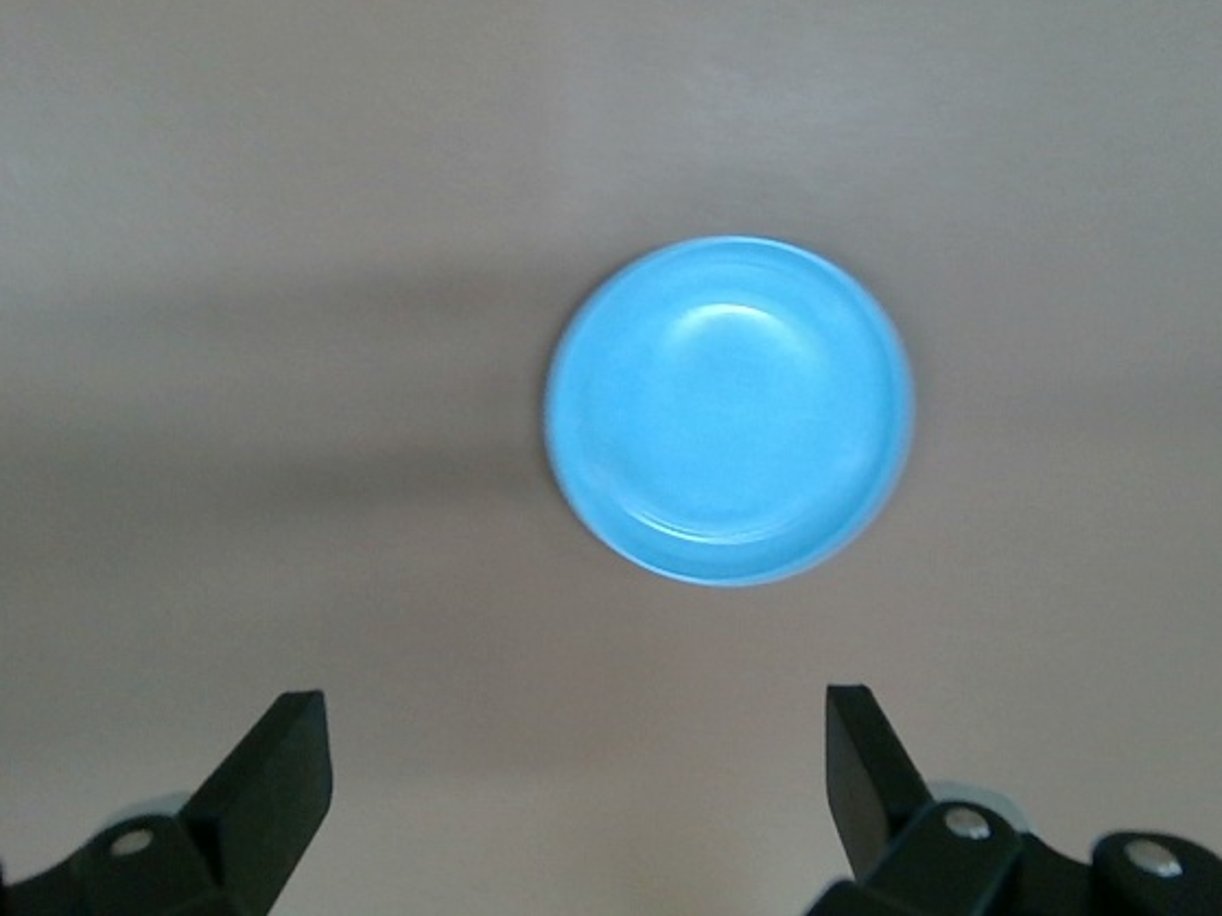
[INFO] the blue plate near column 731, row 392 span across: 19.9 cm
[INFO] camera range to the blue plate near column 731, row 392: 48.0 cm
